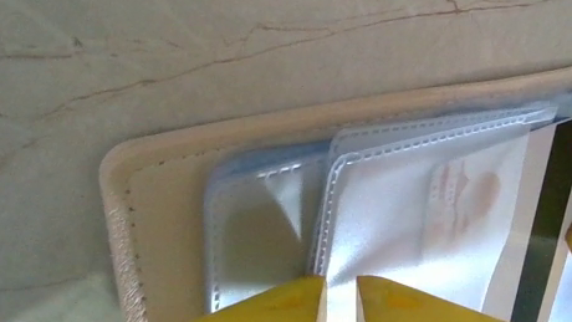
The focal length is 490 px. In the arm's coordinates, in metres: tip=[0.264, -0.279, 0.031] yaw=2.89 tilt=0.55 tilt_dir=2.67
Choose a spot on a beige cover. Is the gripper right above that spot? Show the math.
Beige cover: pixel (153, 177)
Where the gripper would land: (319, 273)
Gap right in the image ≈ -0.025 m
Gap up in the image ≈ 0.032 m
Image right, in the arm's axes = (cos(yaw), sin(yaw)) = (cos(2.89), sin(2.89)) = (-0.969, 0.249)
Image up, in the arm's axes = (-sin(yaw), cos(yaw)) = (-0.249, -0.969)
Move = gap right × image right + gap up × image up = -0.025 × (-0.969, 0.249) + 0.032 × (-0.249, -0.969) = (0.016, -0.037) m
Goal = tip + move = (0.264, -0.279) + (0.016, -0.037) = (0.280, -0.316) m
Length of the move = √(0.016² + (-0.037)²) = 0.040 m
Lined up (within 0.02 m)? 0.040 ≥ 0.02, so no
